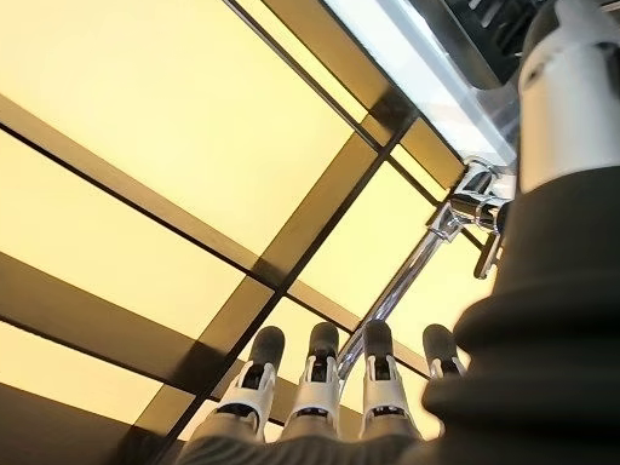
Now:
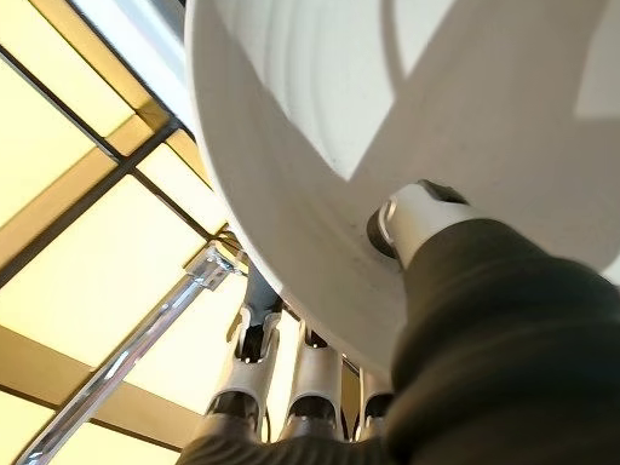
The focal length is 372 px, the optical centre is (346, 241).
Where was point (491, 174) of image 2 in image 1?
out of view
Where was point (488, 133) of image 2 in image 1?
out of view
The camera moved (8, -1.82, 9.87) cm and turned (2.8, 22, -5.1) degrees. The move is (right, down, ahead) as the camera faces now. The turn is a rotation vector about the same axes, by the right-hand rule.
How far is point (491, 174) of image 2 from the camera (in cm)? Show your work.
In image 1: out of view, so can't triangulate
Depth ≈ 13.7 cm
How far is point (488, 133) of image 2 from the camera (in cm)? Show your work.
In image 1: out of view, so can't triangulate
Depth ≈ 13.8 cm
